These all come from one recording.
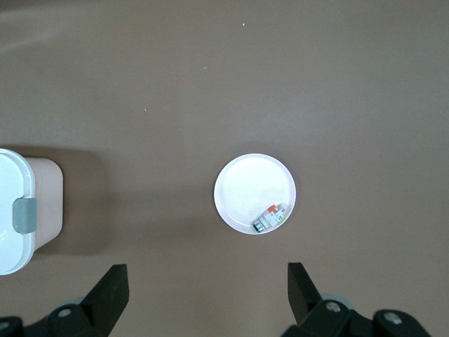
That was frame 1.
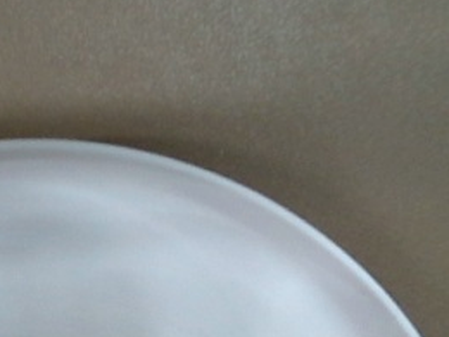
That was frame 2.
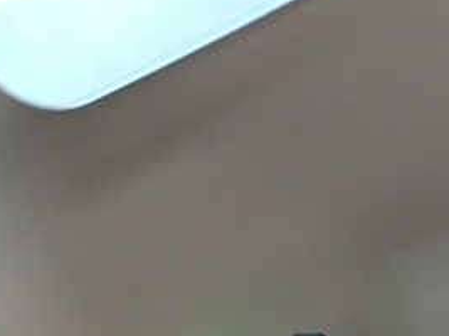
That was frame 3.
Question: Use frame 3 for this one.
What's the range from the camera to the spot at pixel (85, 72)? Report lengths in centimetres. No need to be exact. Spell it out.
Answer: Forty-three centimetres

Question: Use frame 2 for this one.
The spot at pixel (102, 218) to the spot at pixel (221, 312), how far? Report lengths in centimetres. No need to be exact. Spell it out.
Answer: Three centimetres

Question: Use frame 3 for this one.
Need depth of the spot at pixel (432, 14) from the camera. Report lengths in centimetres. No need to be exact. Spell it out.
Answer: Fifty-one centimetres

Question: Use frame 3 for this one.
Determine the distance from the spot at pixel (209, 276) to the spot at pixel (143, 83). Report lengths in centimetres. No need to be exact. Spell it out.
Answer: Twenty-three centimetres

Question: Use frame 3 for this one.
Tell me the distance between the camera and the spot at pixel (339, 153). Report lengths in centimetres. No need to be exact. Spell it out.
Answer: Sixty centimetres

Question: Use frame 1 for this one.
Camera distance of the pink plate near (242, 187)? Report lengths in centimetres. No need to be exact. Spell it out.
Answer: Sixty-two centimetres

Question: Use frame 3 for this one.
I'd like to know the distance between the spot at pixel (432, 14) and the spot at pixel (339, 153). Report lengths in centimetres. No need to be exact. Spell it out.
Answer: Fifteen centimetres

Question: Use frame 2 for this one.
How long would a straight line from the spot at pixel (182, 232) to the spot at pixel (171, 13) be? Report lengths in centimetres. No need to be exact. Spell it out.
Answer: Five centimetres

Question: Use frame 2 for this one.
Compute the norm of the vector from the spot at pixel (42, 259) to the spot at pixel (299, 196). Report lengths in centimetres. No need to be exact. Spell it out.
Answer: Six centimetres

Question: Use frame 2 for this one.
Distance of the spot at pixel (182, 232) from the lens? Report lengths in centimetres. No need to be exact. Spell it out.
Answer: Fourteen centimetres

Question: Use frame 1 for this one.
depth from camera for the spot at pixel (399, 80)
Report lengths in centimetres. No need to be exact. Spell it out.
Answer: Sixty centimetres

